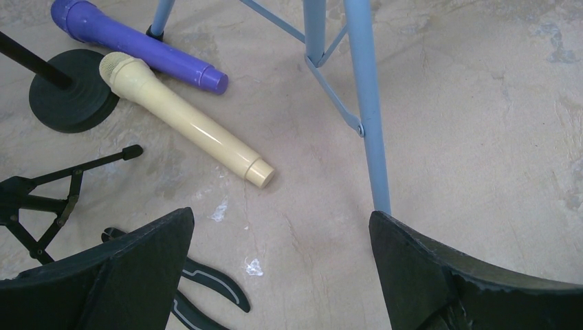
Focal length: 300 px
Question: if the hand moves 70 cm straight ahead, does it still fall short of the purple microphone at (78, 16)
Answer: no

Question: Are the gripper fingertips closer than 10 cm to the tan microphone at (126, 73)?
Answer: no

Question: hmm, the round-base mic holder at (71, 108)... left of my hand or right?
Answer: The round-base mic holder at (71, 108)? left.

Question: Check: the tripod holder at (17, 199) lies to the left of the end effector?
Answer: yes

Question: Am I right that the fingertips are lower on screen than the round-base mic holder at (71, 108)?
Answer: Yes.

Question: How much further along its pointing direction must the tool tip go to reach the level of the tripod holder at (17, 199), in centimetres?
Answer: It's 6.9 cm.

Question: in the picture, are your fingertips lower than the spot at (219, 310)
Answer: No.

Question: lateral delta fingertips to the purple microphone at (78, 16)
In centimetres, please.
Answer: About 25.3 cm left.

